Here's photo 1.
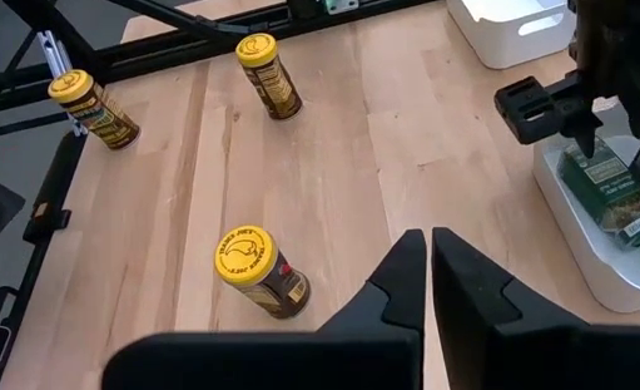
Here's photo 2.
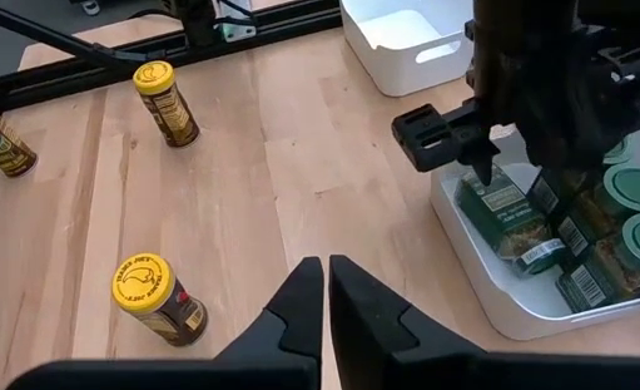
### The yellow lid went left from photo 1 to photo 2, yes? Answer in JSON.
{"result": "yes"}

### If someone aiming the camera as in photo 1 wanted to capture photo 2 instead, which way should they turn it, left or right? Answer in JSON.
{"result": "right"}

